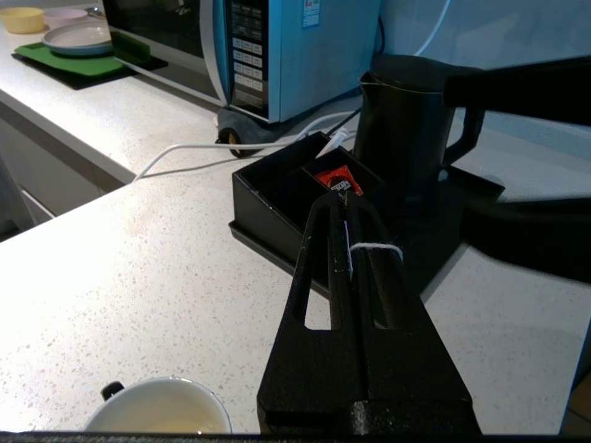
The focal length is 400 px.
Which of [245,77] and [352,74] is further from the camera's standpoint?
[352,74]

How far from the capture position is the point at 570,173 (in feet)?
2.202

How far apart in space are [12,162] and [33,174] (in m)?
0.149

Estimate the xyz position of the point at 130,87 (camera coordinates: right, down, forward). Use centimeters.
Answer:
(-35.7, -29.2, 88.0)

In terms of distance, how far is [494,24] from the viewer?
0.725m

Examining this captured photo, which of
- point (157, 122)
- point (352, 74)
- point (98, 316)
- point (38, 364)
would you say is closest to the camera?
point (38, 364)

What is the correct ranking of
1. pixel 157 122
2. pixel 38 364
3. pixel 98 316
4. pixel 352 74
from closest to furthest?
pixel 38 364, pixel 98 316, pixel 157 122, pixel 352 74

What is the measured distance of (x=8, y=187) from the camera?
1360 millimetres

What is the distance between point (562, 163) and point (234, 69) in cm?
59.9

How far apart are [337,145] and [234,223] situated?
172mm

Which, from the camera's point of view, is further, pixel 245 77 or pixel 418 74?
pixel 245 77

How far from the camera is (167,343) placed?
0.394 m

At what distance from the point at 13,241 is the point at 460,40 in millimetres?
819

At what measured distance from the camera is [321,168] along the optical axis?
52.8 cm

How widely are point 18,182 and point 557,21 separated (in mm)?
1464

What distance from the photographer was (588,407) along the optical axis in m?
1.192

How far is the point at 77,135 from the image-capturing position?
0.717m

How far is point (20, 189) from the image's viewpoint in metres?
1.290

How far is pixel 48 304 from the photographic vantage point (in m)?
0.424

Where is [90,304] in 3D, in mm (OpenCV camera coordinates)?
(-217, 88, 426)

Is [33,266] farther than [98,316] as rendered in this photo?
Yes

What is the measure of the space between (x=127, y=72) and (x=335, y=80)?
0.487 m

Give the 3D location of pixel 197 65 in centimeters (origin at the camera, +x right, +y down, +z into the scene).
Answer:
(-17.8, -28.3, 73.3)
